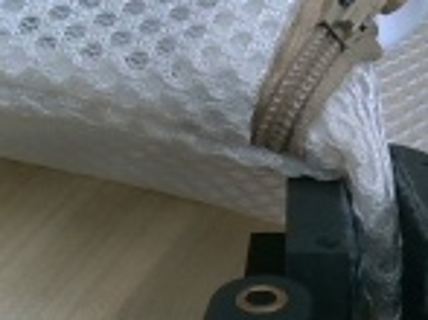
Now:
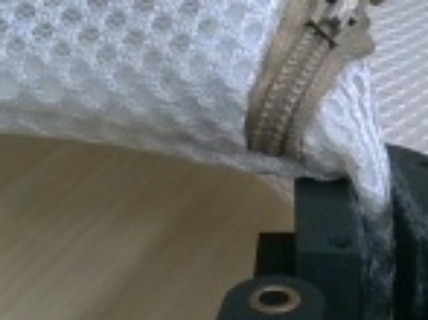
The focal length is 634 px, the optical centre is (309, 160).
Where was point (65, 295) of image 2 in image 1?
[33, 289]
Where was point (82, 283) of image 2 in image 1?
[52, 275]
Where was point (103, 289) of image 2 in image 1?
[75, 280]
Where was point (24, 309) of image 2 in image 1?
out of view
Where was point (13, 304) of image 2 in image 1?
out of view
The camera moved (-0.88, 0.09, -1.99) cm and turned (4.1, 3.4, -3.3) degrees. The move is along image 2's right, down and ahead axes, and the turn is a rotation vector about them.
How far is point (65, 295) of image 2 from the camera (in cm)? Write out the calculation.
Match in image 1: (33, 289)
Lens distortion: small
With the camera's turn undone = (33, 289) rotated by (-4.1, -3.4, 3.3) degrees = (-27, 323)
Shift in x = -27 - 65 = -92 px
Pixels from centre = -27 - 309 = -336 px
Depth = (focal length × move right - pixels from centre × move ahead) / shift = (634 × (-0.88) - (-336) × (-1.99)) / (-92) = (-557.92 - 668.64) / (-92) = -1226.56 / (-92) = 13.3 cm
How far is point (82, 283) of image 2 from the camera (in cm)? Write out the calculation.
Match in image 1: (52, 275)
Lens distortion: small
With the camera's turn undone = (52, 275) rotated by (-4.1, -3.4, 3.3) degrees = (-5, 309)
Shift in x = -5 - 82 = -87 px
Pixels from centre = -5 - 309 = -314 px
Depth = (focal length × move right - pixels from centre × move ahead) / shift = (634 × (-0.88) - (-314) × (-1.99)) / (-87) = (-557.92 - 624.86) / (-87) = -1182.78 / (-87) = 13.6 cm
